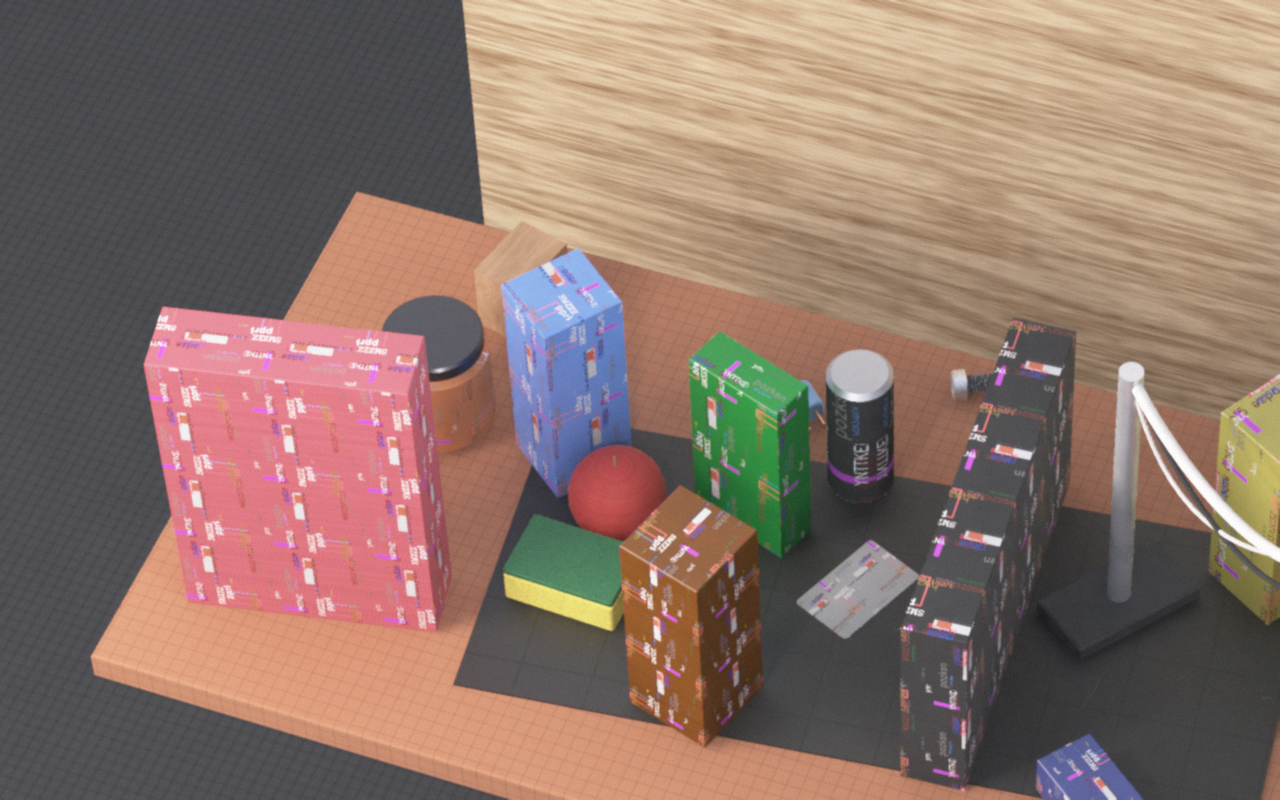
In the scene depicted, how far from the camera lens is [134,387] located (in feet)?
16.270

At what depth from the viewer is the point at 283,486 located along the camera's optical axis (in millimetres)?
3656

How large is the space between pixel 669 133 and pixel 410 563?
2.299 feet

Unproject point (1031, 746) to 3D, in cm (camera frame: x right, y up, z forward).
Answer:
(29.9, -26.4, 367.0)

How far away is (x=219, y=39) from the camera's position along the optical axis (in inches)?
207.76

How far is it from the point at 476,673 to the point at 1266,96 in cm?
81.8

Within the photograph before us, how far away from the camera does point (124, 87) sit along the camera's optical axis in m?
5.236

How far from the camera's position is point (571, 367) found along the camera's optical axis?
373.7 cm

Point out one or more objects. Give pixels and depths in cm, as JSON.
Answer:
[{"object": "card", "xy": [857, 589], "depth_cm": 377.3}]

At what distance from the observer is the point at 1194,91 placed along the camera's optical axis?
156.51 inches

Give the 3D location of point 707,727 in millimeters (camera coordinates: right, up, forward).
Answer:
(51, -250, 3666)

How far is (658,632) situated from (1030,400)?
1.097 feet

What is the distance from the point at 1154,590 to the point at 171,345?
789 mm

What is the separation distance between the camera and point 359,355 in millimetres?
3570

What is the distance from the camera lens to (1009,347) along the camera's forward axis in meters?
3.685

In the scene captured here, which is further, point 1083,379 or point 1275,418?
point 1083,379

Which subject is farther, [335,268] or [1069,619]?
[335,268]

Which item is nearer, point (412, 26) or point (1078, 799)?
point (1078, 799)
